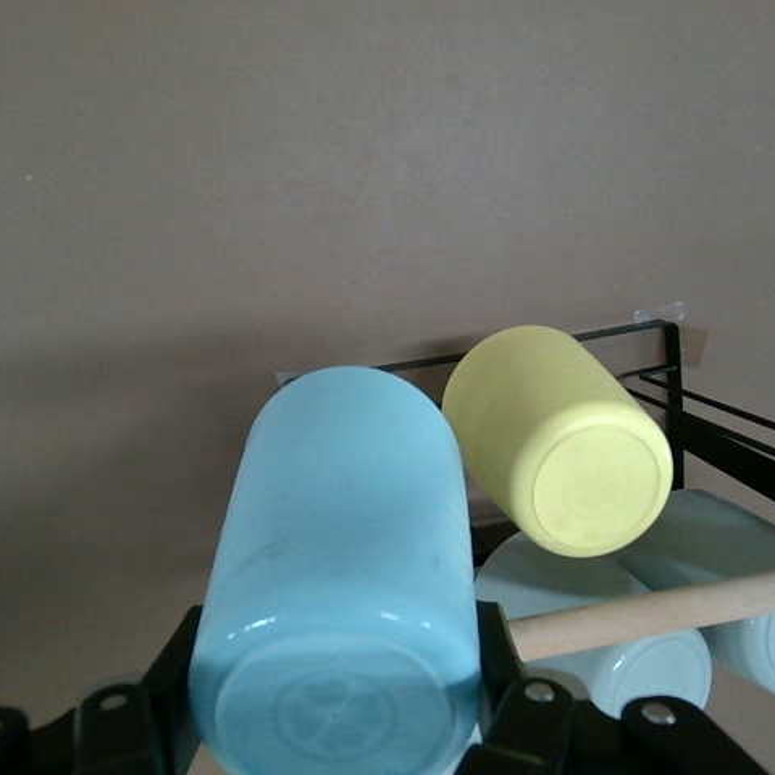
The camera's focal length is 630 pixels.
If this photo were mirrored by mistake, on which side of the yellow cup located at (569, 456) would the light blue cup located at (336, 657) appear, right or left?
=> right
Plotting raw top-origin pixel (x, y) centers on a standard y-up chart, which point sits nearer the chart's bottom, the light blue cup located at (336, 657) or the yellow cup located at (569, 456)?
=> the yellow cup
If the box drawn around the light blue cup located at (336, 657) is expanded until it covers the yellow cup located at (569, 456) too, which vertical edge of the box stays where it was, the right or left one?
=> left
